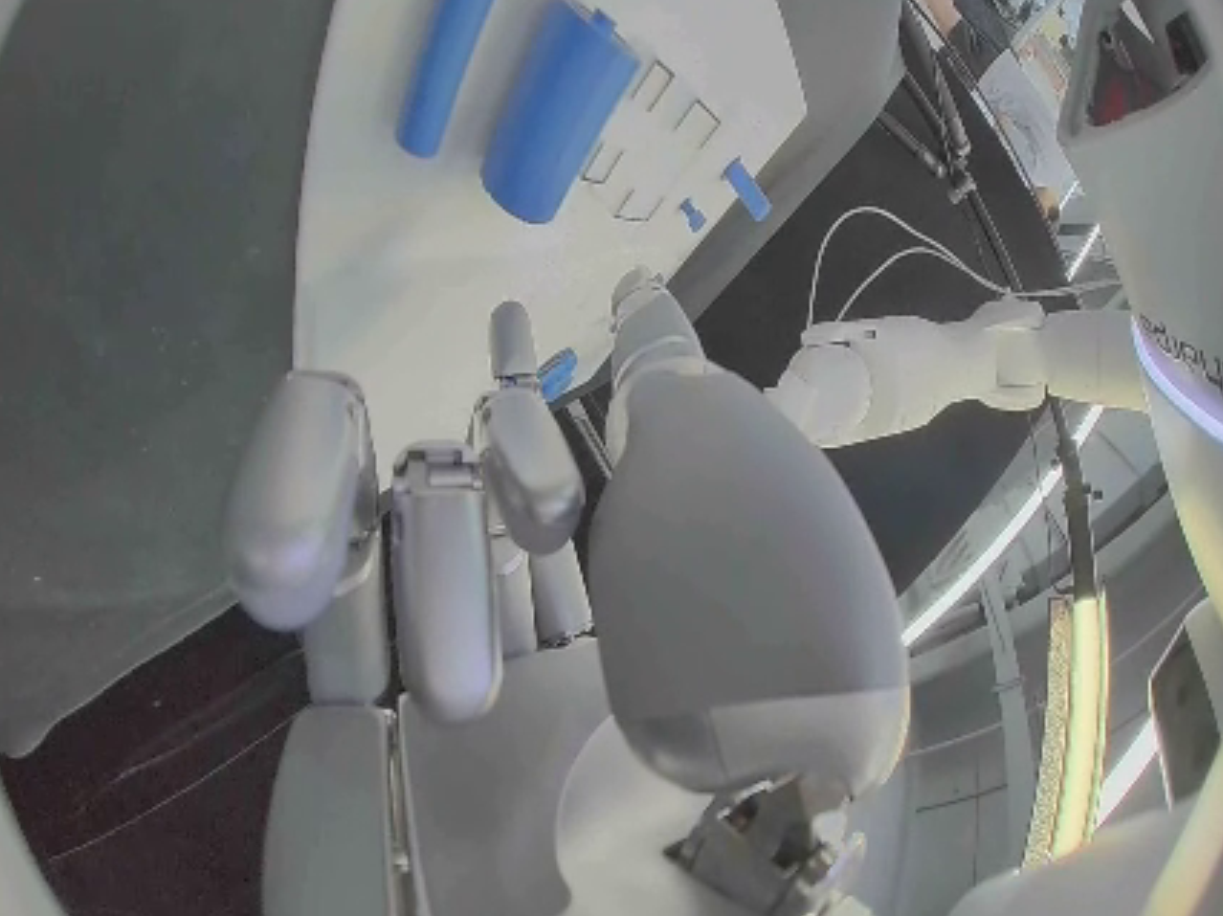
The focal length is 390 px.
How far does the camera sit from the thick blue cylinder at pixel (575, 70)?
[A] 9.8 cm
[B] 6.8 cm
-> [A] 9.8 cm
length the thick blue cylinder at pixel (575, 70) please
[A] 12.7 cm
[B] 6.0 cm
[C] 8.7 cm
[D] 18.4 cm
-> [B] 6.0 cm
